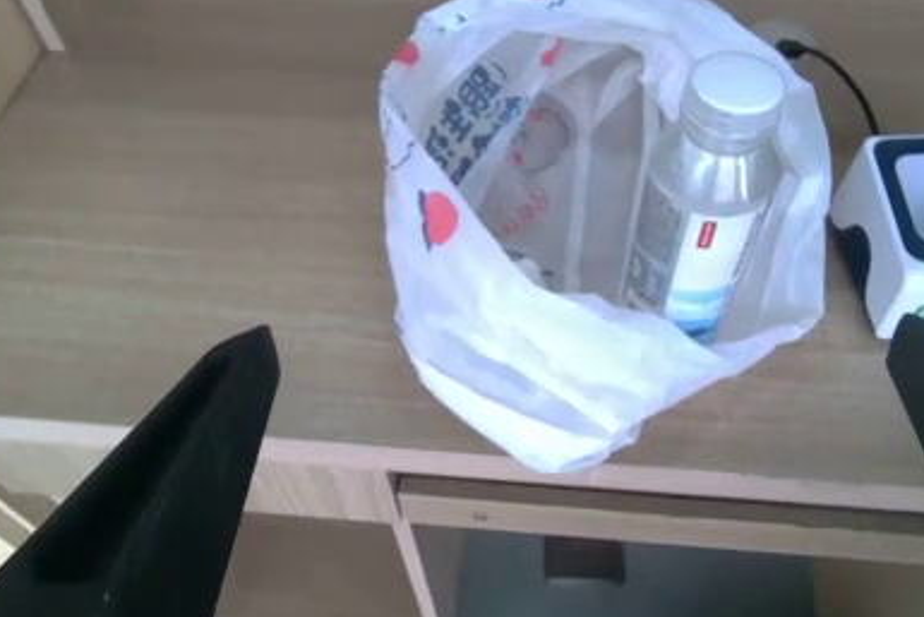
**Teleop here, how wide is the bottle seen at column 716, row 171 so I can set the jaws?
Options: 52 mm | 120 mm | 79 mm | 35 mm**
52 mm

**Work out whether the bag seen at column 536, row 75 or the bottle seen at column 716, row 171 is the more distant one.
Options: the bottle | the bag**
the bag

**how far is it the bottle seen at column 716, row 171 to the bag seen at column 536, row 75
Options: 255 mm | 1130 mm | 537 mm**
255 mm

